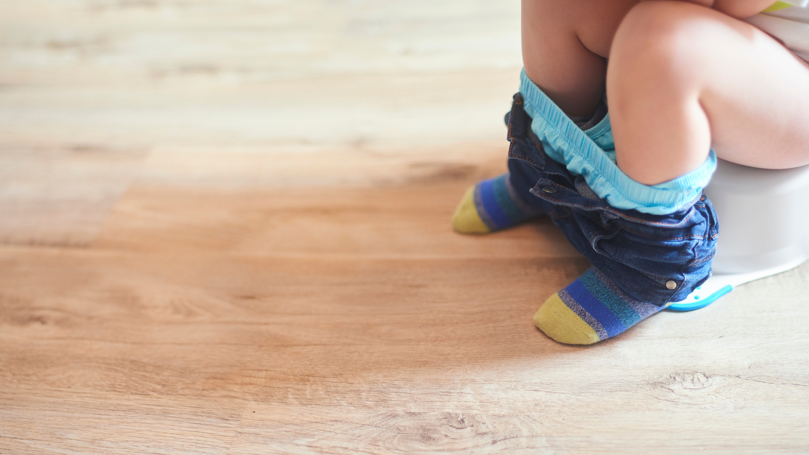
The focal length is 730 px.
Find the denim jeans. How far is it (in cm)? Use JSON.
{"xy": [613, 227], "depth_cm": 64.7}
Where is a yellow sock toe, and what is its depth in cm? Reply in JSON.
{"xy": [563, 323], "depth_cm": 68.2}
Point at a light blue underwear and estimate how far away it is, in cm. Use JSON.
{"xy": [602, 158], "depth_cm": 62.4}
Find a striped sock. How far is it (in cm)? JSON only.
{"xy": [590, 311], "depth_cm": 67.6}
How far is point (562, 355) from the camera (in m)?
0.682
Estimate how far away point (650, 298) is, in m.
0.652
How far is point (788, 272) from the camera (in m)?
0.715
